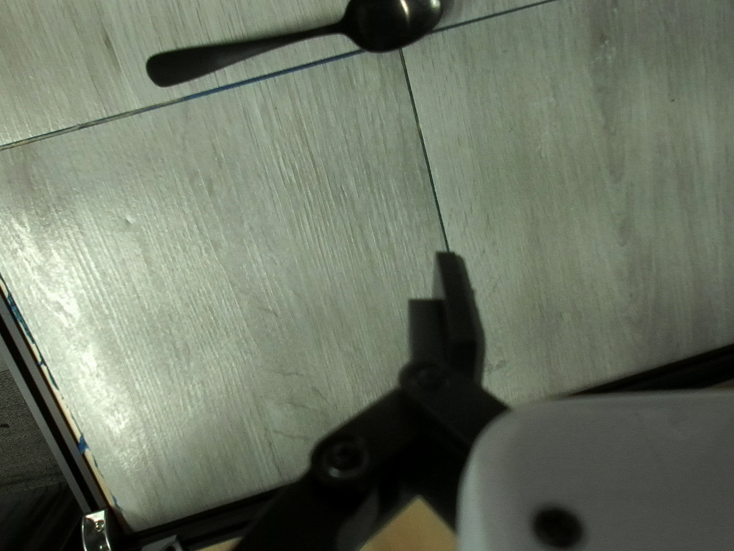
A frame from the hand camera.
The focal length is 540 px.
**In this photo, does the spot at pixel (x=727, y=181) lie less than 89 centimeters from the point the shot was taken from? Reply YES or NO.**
YES

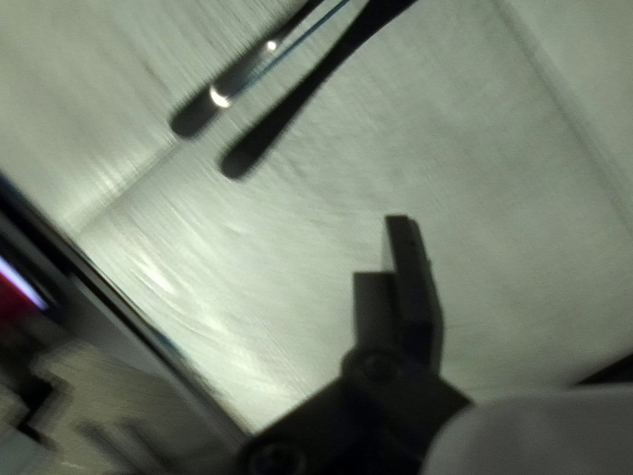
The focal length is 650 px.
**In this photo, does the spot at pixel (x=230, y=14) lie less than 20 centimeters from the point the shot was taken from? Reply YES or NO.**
NO

